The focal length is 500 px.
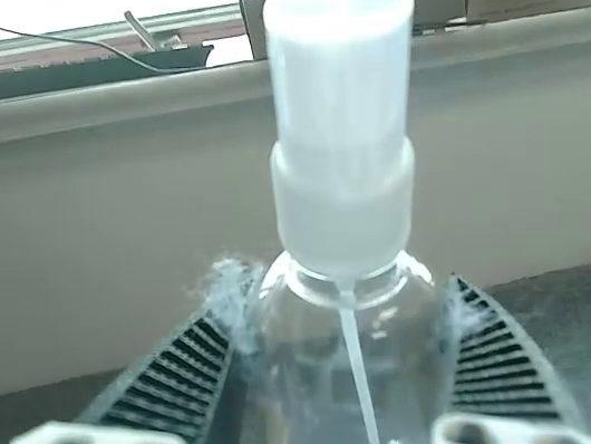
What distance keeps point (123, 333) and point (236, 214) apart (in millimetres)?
152

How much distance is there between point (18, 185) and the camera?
411mm

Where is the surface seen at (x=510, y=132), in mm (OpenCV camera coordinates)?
(204, -85, 479)

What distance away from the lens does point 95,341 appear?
1.525ft

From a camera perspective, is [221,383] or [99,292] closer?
[221,383]

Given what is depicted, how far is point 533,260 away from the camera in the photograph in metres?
0.534

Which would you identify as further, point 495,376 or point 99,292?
point 99,292

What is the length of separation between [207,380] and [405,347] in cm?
4.1

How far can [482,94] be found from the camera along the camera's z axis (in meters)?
0.457

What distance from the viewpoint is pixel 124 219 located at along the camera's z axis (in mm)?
438

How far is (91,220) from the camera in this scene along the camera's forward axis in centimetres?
43.2

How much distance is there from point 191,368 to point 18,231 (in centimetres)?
38.6

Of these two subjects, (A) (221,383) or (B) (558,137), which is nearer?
(A) (221,383)

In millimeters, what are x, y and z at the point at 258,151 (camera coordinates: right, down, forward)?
(-33, -62, 440)

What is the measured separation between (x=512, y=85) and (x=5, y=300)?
1.609 ft

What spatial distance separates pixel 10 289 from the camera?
17.23 inches

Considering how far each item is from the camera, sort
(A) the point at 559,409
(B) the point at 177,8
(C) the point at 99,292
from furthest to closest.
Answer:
(B) the point at 177,8
(C) the point at 99,292
(A) the point at 559,409

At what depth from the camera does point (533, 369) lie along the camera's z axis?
92 mm

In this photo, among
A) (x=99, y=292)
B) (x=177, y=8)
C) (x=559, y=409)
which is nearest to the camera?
(x=559, y=409)

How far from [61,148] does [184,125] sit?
0.099m

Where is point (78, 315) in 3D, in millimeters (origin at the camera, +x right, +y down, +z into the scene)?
(-195, 83, 455)

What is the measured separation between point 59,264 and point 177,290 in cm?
10.3

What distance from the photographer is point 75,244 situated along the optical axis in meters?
0.436
